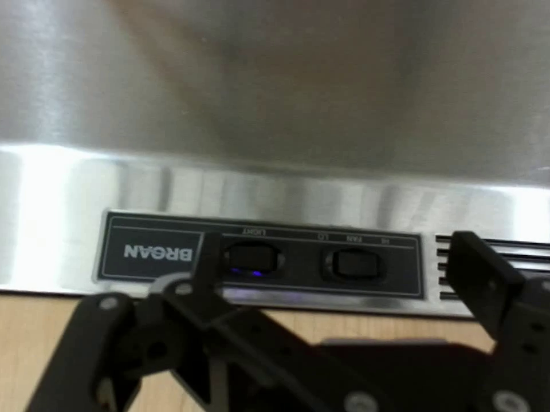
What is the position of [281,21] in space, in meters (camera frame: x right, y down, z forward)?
(0.002, -0.061, 0.138)

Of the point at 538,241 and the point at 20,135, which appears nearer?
the point at 20,135

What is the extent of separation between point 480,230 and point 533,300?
0.316 ft

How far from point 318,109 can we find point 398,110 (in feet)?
0.104

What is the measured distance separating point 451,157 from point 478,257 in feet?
0.217

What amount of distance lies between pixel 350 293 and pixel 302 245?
0.099 feet

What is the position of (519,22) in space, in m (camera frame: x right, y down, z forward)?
(0.079, -0.059, 0.139)

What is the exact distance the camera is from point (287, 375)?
77 millimetres

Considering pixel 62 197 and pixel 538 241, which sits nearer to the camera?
pixel 62 197

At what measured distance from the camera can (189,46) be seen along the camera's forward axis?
146 mm

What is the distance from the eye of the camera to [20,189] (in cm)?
18.2

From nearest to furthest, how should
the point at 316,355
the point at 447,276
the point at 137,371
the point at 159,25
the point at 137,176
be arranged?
the point at 316,355
the point at 137,371
the point at 159,25
the point at 447,276
the point at 137,176

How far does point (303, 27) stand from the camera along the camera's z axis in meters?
0.140

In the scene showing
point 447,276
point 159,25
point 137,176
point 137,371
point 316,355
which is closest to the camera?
point 316,355

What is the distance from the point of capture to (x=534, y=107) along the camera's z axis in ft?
0.556

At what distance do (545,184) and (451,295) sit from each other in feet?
0.243

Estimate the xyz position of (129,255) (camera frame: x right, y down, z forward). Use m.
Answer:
(-0.064, 0.022, 0.181)

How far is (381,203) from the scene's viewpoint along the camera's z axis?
0.202 meters

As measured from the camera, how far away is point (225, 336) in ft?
0.289

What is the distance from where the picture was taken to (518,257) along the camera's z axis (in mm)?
202

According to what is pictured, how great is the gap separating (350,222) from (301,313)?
0.155 ft

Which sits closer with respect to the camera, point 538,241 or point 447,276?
point 447,276

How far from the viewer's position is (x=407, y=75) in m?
0.156
